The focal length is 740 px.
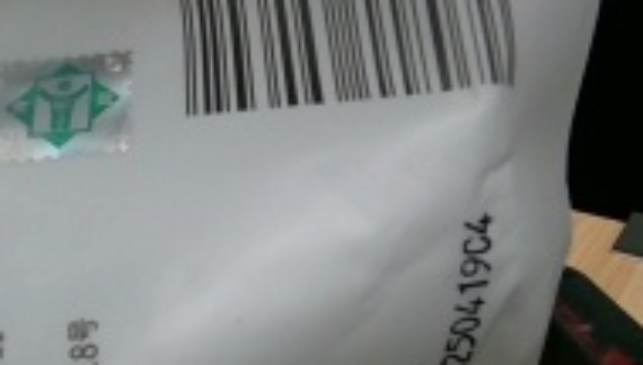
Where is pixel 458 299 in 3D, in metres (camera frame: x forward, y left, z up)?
(0.062, -0.012, -0.010)

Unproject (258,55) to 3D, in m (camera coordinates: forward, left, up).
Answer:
(0.064, 0.005, 0.011)

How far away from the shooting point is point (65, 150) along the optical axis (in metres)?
0.062

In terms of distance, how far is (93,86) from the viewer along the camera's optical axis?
0.211ft

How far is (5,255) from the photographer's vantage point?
0.193 feet

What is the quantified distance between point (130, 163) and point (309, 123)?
0.015 m

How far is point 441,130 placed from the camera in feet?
0.199

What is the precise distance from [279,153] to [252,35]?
11 millimetres

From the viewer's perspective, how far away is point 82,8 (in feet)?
0.219

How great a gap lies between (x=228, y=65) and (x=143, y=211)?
0.014 metres

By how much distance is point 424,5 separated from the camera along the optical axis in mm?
63

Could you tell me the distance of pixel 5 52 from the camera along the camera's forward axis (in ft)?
0.215

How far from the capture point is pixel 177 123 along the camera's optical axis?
0.063m

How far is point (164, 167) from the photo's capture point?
0.061 meters

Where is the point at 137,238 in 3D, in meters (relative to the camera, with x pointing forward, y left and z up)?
(0.059, 0.015, -0.005)
